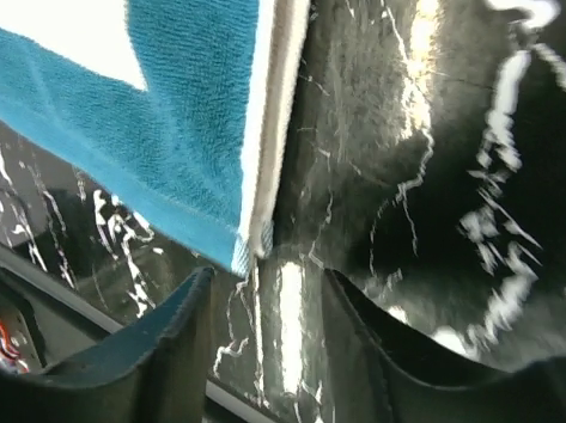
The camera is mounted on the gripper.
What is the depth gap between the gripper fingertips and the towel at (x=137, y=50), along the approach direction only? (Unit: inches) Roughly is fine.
3 in
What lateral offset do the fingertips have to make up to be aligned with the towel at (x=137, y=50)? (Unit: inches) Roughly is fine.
left by 2 in
